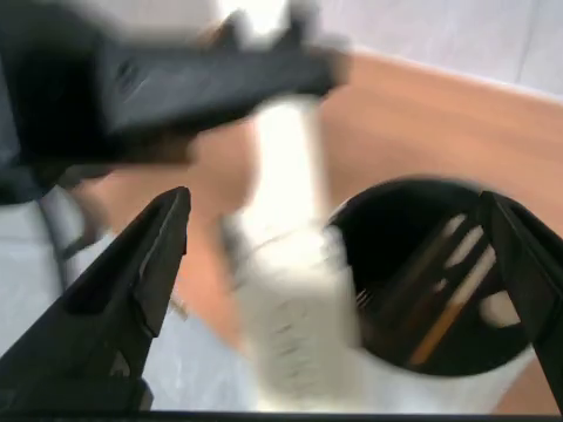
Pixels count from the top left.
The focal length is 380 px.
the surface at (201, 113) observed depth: 13.5 cm
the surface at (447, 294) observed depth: 22.4 cm
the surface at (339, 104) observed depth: 75.1 cm
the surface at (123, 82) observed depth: 13.1 cm
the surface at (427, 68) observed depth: 69.7 cm
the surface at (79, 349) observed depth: 6.8 cm
